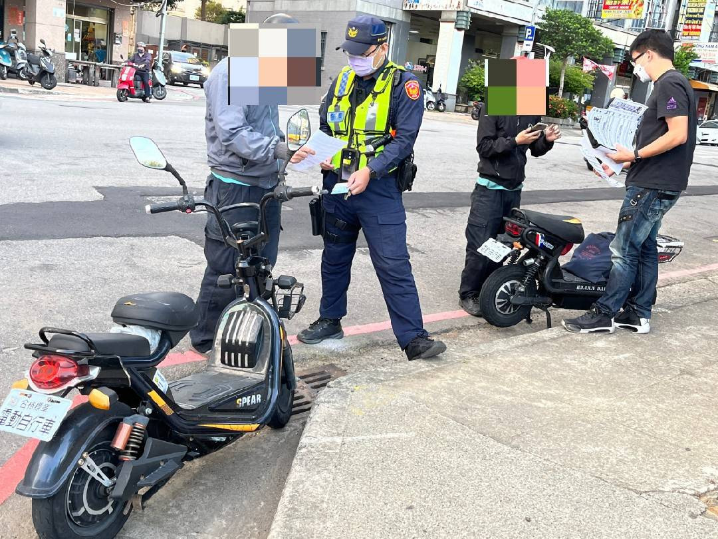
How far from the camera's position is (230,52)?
3.71 metres

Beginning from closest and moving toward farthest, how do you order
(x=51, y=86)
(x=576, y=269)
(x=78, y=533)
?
(x=78, y=533) → (x=576, y=269) → (x=51, y=86)

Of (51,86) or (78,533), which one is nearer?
(78,533)

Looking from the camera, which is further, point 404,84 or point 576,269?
point 576,269

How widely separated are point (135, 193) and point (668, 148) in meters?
5.68

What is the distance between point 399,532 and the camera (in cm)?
257

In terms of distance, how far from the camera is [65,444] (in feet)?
7.77

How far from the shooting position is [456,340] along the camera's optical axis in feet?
16.8

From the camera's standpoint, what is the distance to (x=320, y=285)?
232 inches

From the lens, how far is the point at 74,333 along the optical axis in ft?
7.73

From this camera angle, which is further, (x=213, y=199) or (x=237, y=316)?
(x=213, y=199)

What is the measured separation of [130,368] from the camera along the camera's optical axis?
2.54 metres

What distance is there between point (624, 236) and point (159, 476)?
3.55m

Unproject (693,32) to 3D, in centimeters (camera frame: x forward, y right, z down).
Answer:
(2311, 1082, -766)

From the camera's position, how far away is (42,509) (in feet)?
7.74

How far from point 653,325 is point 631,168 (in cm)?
119

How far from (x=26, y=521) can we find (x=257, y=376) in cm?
109

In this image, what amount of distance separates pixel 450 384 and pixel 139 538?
178 centimetres

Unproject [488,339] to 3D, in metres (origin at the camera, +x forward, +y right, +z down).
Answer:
(5.19, 0.94, 0.51)

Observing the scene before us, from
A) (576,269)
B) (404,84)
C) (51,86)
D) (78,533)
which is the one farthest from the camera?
(51,86)

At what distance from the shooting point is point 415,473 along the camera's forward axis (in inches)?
116

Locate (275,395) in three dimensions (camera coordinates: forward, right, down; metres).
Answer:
(3.32, -0.39, 0.58)

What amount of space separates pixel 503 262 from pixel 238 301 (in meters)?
2.63
